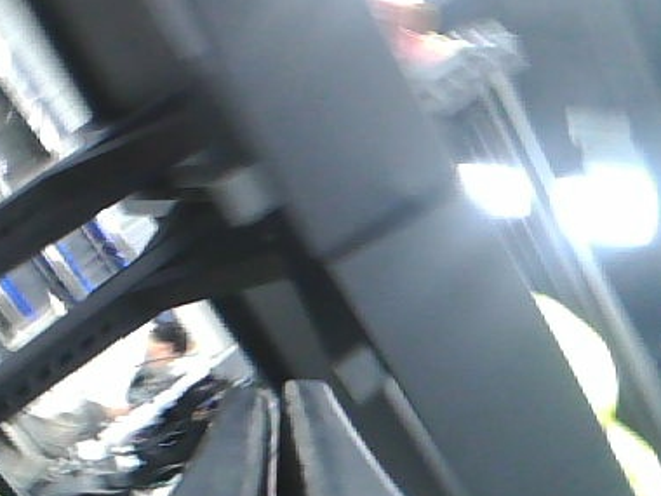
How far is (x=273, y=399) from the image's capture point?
0.372 feet

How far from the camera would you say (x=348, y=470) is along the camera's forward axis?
0.091 metres

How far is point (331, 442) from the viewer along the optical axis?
3.84 inches

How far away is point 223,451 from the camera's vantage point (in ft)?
0.320
